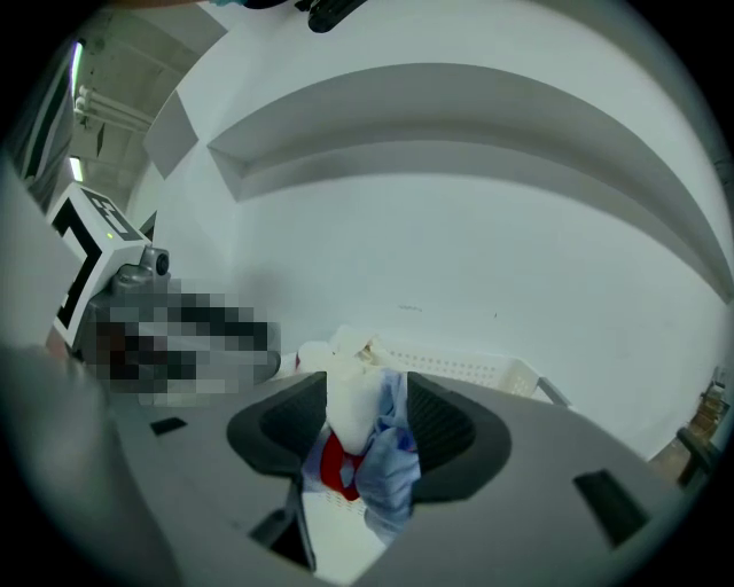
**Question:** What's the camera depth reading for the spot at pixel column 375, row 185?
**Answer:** 33.0 centimeters

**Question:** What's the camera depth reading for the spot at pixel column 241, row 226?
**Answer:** 44.9 centimeters

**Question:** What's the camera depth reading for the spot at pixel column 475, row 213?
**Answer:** 28.1 centimeters

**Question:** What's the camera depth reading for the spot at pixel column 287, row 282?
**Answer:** 41.2 centimeters

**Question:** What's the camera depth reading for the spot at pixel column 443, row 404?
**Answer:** 6.1 centimeters

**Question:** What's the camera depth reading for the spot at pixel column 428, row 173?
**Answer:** 29.7 centimeters

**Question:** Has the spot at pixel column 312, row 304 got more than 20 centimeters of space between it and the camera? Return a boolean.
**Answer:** true

